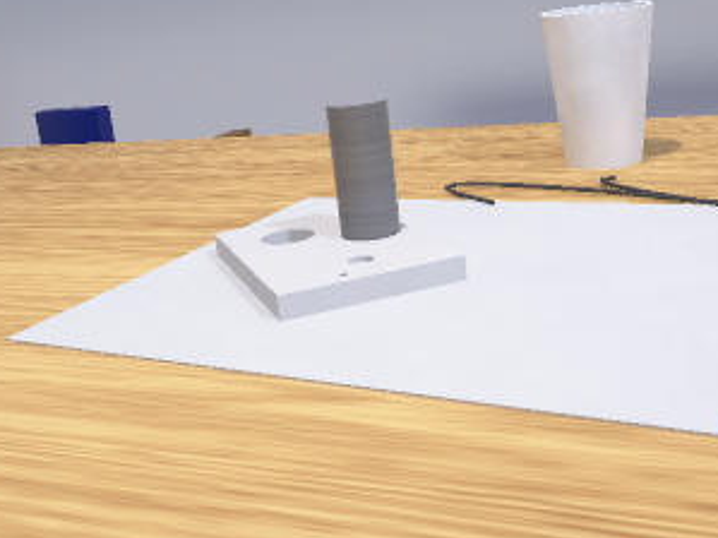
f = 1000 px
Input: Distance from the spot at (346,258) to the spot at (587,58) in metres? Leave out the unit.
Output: 0.253
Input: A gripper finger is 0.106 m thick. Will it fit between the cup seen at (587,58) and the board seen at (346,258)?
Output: Yes.
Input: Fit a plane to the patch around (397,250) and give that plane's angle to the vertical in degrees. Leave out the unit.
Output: 90
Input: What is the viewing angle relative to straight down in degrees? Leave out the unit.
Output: 73
